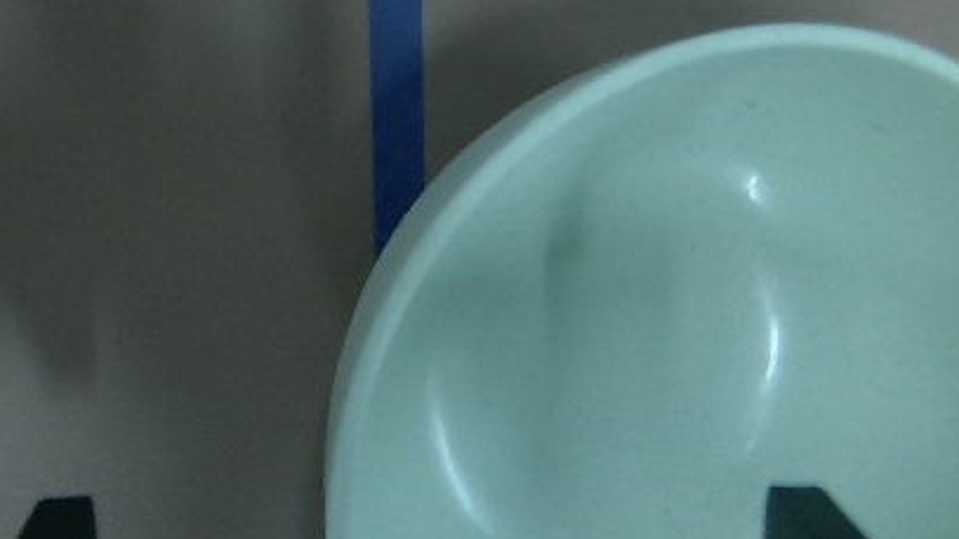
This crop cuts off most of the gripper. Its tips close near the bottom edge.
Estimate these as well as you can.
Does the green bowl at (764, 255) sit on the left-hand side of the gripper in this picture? no
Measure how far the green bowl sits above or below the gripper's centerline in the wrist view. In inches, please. up by 1.1 inches
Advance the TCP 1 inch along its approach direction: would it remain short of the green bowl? yes
